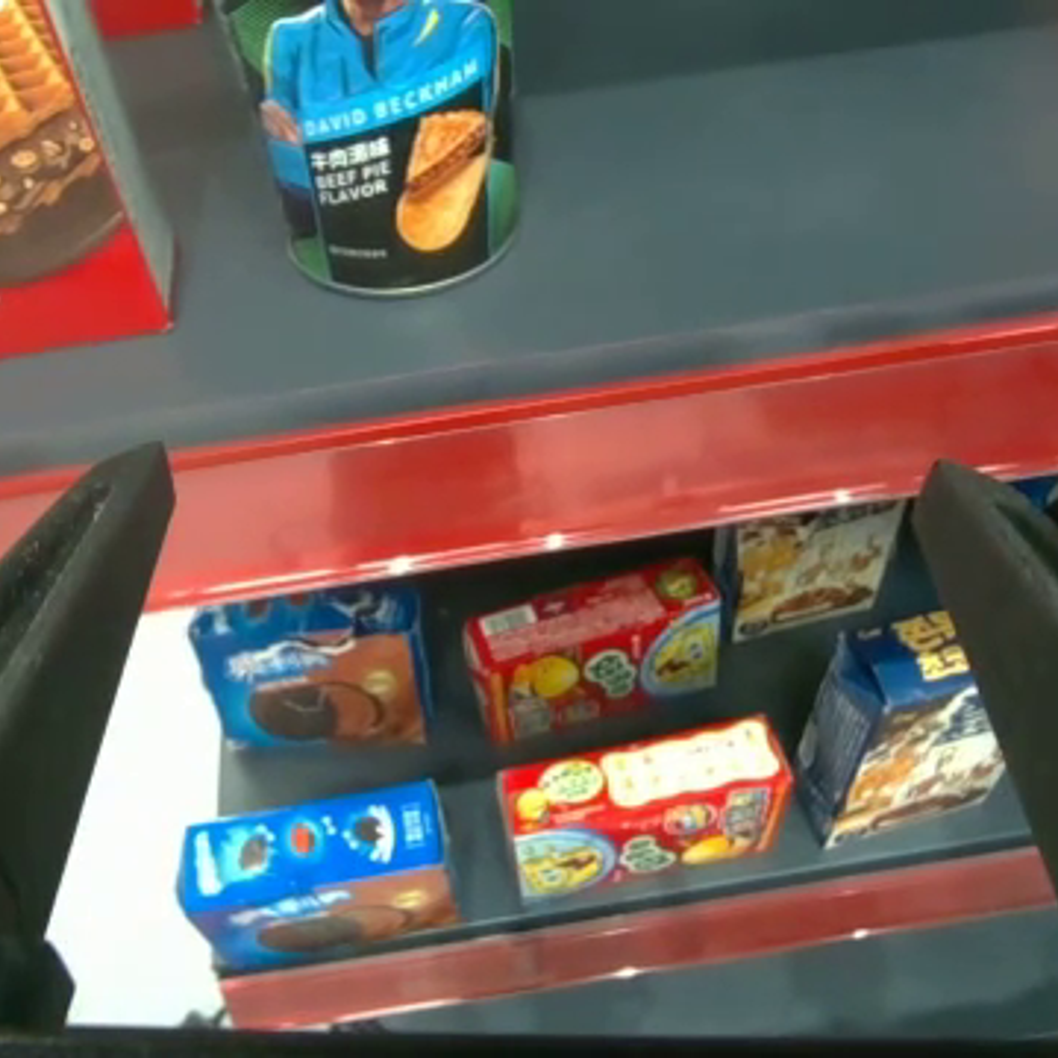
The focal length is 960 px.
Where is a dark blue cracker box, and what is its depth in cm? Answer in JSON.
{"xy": [312, 880], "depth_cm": 47.1}
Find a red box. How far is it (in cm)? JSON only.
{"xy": [633, 809], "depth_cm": 48.8}
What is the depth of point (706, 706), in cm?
61.6
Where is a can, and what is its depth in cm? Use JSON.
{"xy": [380, 74], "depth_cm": 20.5}
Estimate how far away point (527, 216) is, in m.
0.266
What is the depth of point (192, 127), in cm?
31.1
